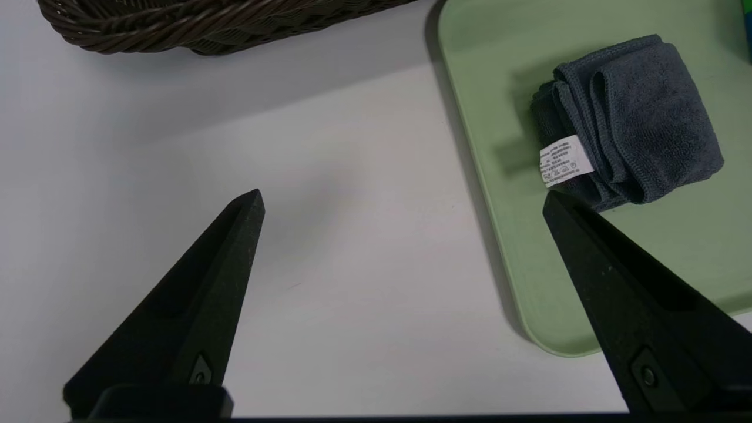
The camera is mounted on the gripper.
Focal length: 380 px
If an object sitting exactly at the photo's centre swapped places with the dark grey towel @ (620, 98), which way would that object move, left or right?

Right

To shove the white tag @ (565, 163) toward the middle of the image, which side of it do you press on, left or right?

Right

